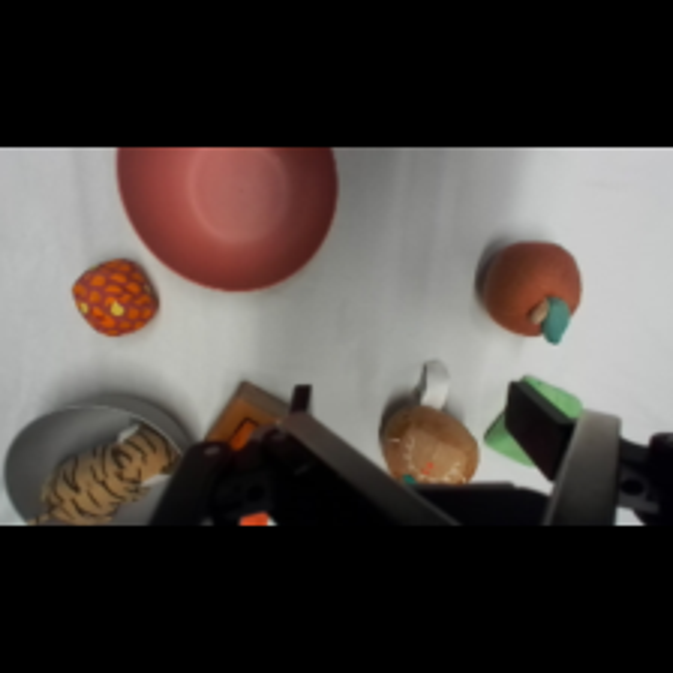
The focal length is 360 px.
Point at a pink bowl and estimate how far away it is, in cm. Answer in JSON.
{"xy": [220, 217], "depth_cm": 35.1}
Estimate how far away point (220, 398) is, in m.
0.405
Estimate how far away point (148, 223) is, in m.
0.304
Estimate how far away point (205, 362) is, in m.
0.392
